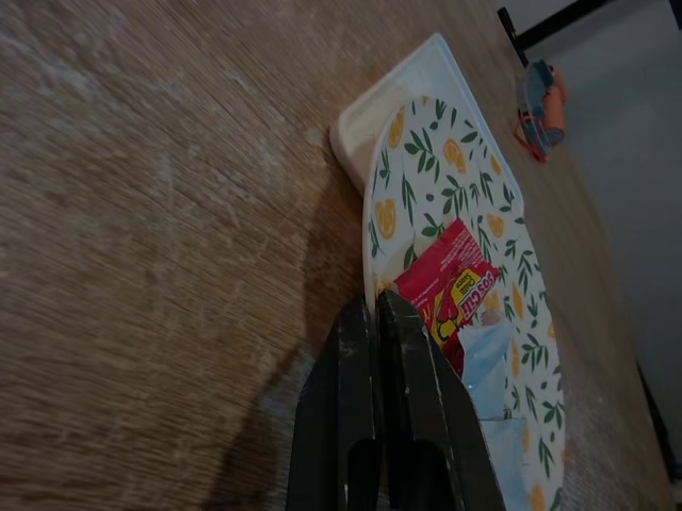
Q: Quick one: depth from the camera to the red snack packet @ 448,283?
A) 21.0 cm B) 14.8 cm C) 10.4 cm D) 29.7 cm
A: B
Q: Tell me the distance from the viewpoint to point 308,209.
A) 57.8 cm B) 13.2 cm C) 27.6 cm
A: B
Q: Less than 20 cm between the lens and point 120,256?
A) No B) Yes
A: B
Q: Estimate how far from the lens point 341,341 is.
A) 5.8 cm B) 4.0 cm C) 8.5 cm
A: C
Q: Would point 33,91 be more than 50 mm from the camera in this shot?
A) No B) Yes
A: B
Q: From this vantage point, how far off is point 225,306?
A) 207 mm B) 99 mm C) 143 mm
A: B
